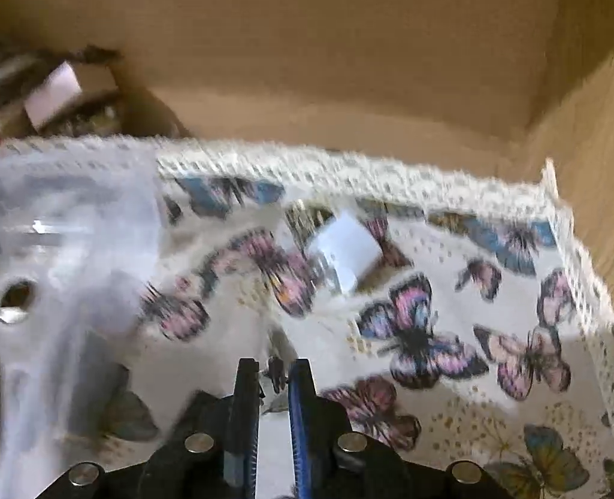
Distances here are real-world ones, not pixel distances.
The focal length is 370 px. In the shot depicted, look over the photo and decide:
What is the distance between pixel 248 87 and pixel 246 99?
0.045 feet

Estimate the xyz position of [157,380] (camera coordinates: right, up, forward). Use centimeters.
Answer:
(-7.6, -6.7, 17.0)

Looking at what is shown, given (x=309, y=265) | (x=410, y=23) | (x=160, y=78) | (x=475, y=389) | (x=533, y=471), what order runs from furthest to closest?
(x=160, y=78) → (x=410, y=23) → (x=309, y=265) → (x=475, y=389) → (x=533, y=471)

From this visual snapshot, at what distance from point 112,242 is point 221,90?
0.614 feet

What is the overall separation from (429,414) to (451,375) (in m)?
0.029

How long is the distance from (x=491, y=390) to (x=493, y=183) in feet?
0.603

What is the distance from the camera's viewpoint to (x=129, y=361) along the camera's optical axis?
0.176 m

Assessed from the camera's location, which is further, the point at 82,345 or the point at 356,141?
the point at 356,141

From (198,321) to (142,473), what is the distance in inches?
5.57

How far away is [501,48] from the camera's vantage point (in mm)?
270

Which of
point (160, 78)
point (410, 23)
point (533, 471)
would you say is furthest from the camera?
point (160, 78)

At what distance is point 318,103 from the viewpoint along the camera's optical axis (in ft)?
1.108

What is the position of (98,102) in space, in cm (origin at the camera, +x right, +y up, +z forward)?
(-19.9, 15.0, 30.3)

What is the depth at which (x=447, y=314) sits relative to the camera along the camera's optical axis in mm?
217

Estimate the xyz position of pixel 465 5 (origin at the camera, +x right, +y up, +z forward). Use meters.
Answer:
(0.143, 0.214, 0.251)

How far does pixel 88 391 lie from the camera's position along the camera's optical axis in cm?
14.9

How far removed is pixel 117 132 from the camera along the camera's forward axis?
31.5cm

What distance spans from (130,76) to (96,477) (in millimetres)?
377

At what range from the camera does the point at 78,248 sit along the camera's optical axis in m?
0.232

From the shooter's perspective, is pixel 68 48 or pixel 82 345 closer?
pixel 82 345

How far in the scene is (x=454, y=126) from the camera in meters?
0.333

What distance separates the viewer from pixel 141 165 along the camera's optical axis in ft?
0.634

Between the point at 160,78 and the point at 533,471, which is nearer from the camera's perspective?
the point at 533,471
